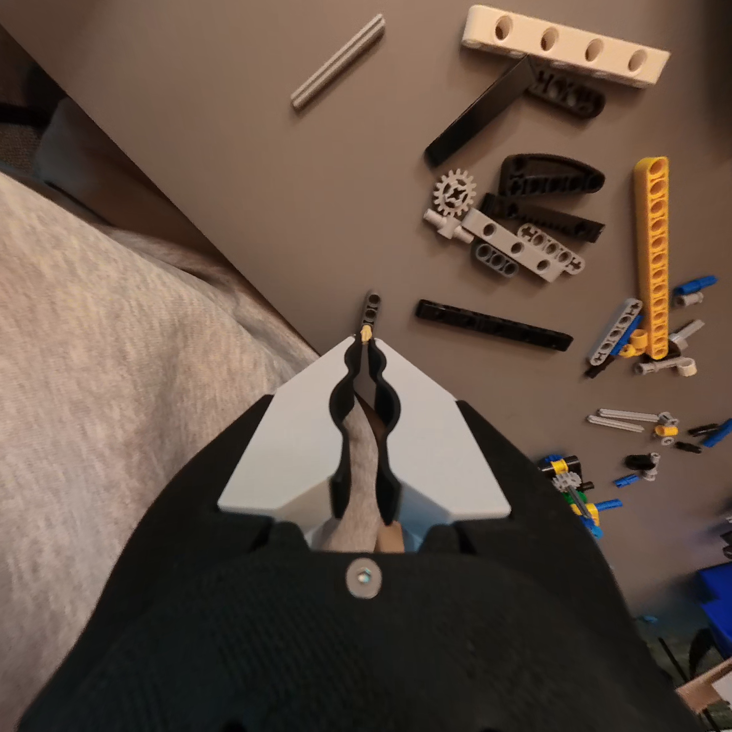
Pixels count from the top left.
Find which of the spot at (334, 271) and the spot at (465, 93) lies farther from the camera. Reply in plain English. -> The spot at (334, 271), it's more distant.
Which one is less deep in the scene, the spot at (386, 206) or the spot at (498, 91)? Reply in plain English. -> That would be the spot at (498, 91).
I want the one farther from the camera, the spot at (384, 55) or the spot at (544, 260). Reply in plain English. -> The spot at (544, 260) is further.
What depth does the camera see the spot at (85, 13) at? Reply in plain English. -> Roughly 10.4 cm.
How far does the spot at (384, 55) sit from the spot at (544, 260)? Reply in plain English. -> approx 10.5 cm
